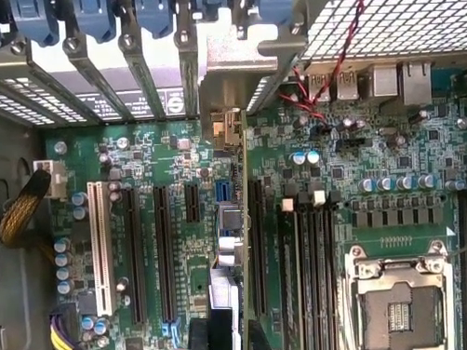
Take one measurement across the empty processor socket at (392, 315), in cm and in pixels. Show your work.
Actual size ≈ 8.0 cm
Endpoints: (339, 313), (454, 318)
Size in pixels = √((454 − 339)² + (318 − 313)²) = 115 px
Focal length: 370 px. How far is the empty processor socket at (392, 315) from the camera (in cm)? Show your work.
Distance from the camera = focal length × actual size ÷ size in pixels = 370 × 8.0 ÷ 115 = 25.7 cm
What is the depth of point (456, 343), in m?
0.250
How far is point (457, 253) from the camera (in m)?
0.247
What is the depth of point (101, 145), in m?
0.240
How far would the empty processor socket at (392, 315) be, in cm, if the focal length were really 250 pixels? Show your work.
Distance from the camera = focal length × actual size ÷ size in pixels = 250 × 8.0 ÷ 115 = 17.4 cm
